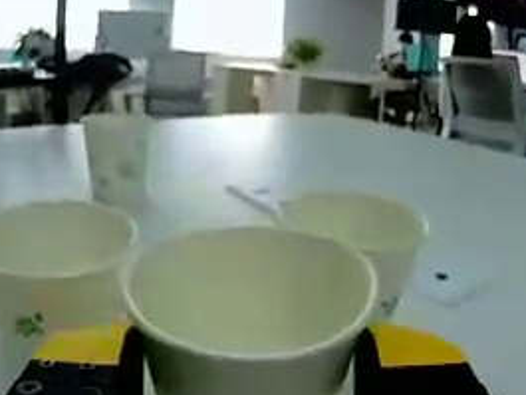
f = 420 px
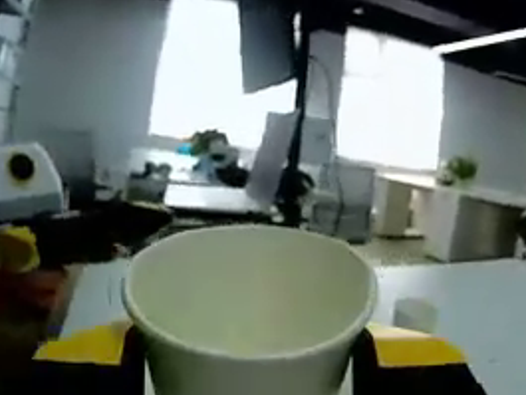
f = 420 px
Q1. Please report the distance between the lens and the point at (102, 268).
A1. 29.4in

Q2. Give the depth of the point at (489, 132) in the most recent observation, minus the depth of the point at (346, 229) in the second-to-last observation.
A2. 227.0in

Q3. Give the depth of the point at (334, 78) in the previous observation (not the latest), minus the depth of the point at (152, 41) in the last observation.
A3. -39.2in

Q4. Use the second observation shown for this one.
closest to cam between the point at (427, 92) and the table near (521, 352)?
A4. the table near (521, 352)

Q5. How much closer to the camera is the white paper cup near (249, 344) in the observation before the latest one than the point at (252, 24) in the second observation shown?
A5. 39.6in

